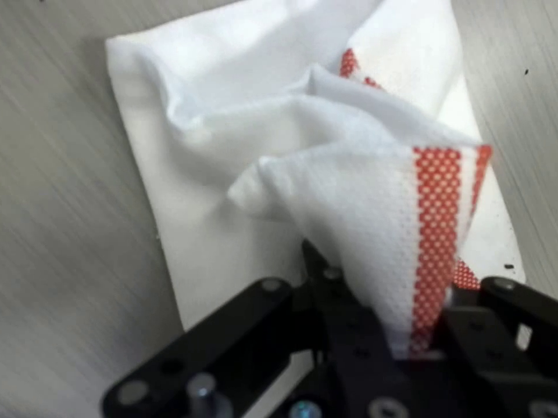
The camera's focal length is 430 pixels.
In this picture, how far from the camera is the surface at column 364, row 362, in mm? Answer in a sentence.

The surface at column 364, row 362 sits 86mm from the camera.

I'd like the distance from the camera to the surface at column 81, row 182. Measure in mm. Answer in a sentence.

The surface at column 81, row 182 appears at a camera distance of 170mm.

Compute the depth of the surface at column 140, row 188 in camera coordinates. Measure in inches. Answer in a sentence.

The camera is separated from the surface at column 140, row 188 by 6.9in.

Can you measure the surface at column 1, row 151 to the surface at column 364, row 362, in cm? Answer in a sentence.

The distance of the surface at column 1, row 151 from the surface at column 364, row 362 is about 15.4cm.

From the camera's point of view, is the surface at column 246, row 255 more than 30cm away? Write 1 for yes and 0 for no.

0

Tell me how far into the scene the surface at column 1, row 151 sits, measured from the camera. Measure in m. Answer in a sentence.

Seen from the camera, the surface at column 1, row 151 lies at a depth of 0.162m.

